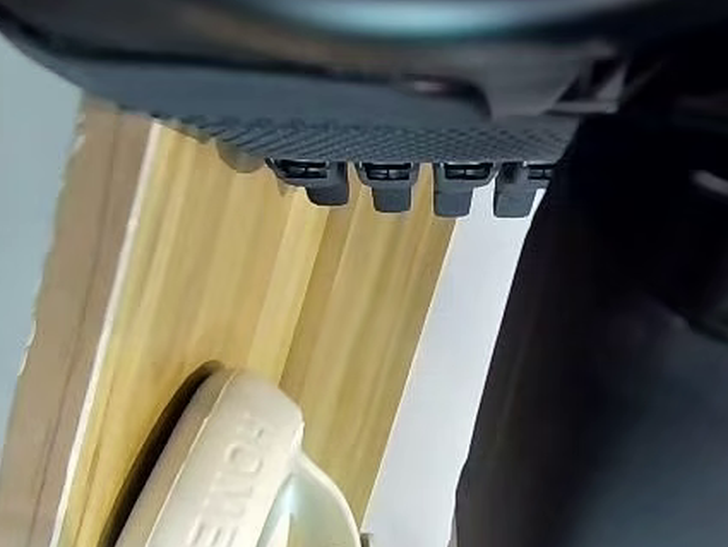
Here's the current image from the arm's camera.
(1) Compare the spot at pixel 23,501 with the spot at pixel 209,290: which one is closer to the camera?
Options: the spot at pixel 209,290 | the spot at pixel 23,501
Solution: the spot at pixel 23,501
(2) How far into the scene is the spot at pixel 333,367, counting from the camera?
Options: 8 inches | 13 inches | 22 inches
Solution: 13 inches
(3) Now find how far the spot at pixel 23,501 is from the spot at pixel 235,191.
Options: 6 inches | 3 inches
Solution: 3 inches
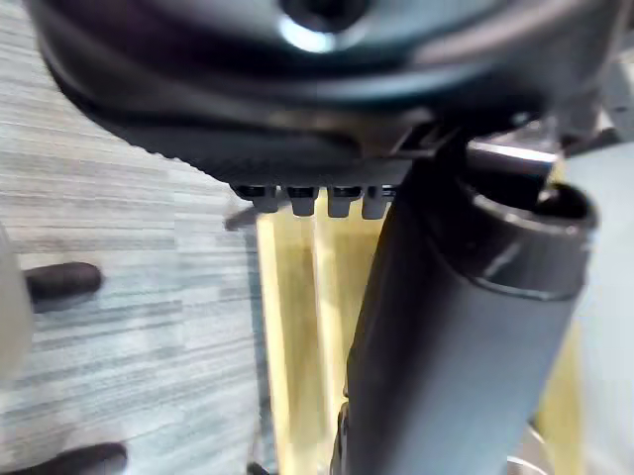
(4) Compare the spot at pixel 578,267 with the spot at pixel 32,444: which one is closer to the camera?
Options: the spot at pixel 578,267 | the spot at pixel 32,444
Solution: the spot at pixel 578,267
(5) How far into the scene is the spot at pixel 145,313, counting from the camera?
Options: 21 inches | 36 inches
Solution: 21 inches
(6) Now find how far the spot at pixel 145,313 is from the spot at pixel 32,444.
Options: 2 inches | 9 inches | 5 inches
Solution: 9 inches
